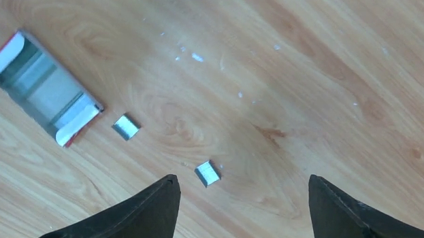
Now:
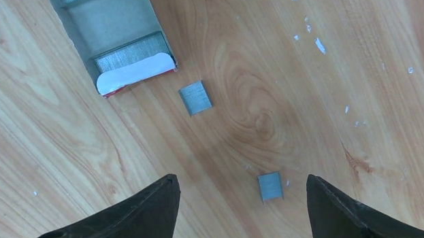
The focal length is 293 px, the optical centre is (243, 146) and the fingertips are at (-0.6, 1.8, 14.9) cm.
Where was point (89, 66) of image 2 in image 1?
[49, 130]
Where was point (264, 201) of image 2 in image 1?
[208, 185]
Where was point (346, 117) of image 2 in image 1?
[242, 100]
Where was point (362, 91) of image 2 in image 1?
[245, 77]
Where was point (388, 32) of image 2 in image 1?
[244, 27]
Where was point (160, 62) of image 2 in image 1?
[90, 111]
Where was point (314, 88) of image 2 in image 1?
[207, 89]
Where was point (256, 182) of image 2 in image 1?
[197, 173]
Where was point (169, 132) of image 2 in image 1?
[120, 156]
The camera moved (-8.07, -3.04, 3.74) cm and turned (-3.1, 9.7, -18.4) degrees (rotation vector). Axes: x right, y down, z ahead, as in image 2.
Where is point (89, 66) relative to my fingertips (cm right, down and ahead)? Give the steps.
In image 1: (49, 130)
Lens distortion: small
Corrected for the turn = (49, 130) rotated by (3.1, -9.7, 18.4) degrees = (-13, 32)
Parallax in x = -13 - 89 = -102 px
Pixels from centre = -13 - 243 = -256 px
Depth = (focal length × move right - pixels from centre × move ahead) / parallax = (293 × (-8.07) - (-256) × 3.74) / (-102) = (-2364.51 - (-957.44)) / (-102) = -1407.07 / (-102) = 13.8 cm
Right of the camera = (x - centre x) × depth / focal length = (89 - 243) × 13.8 / 293 = -7.3 cm
Down from the camera = (y - centre y) × depth / focal length = (66 - 146) × 13.8 / 293 = -3.8 cm
Offset = (right, down, depth) - fingertips = (-7.3, -3.8, 13.8) - (-0.6, 1.8, 14.9) = (-6.7, -5.6, -1.1) cm
If I closed now, would that point be between the fingertips? no
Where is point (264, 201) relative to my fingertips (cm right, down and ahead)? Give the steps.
In image 1: (208, 185)
Lens distortion: small
Corrected for the turn = (208, 185) rotated by (3.1, -9.7, 18.4) degrees = (149, 149)
Parallax in x = 149 - 264 = -115 px
Pixels from centre = 149 - 243 = -94 px
Depth = (focal length × move right - pixels from centre × move ahead) / parallax = (293 × (-8.07) - (-94) × 3.74) / (-115) = (-2364.51 - (-351.56)) / (-115) = -2012.95 / (-115) = 17.5 cm
Right of the camera = (x - centre x) × depth / focal length = (264 - 243) × 17.5 / 293 = 1.3 cm
Down from the camera = (y - centre y) × depth / focal length = (201 - 146) × 17.5 / 293 = 3.3 cm
Offset = (right, down, depth) - fingertips = (1.3, 3.3, 17.5) - (-0.6, 1.8, 14.9) = (1.9, 1.5, 2.6) cm
If I closed now, would that point be between the fingertips? no
